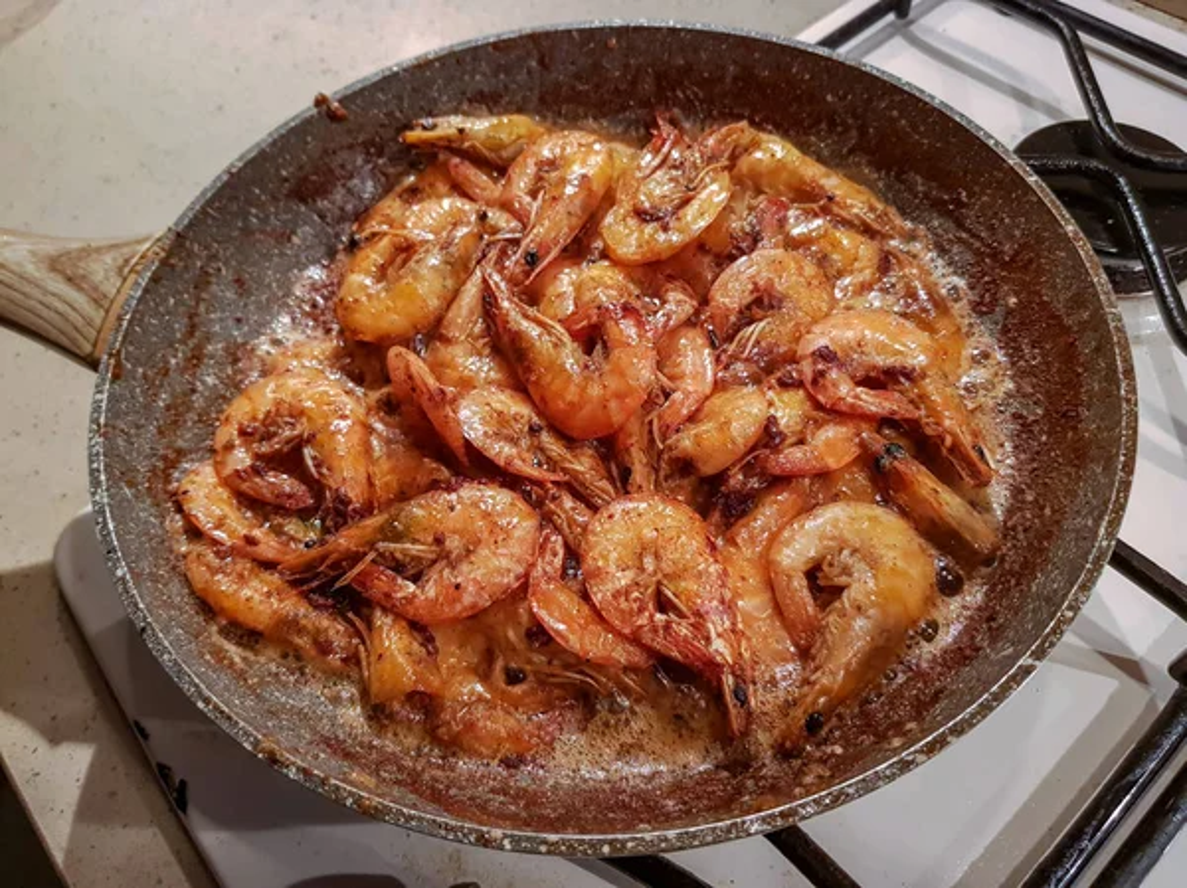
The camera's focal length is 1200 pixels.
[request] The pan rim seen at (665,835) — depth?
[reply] Looks like 29.1cm.
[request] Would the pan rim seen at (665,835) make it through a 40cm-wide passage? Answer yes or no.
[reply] Yes.
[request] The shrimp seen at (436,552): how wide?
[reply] Maybe 3.7cm.
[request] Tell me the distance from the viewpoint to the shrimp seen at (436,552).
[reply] 34.9cm, roughly.
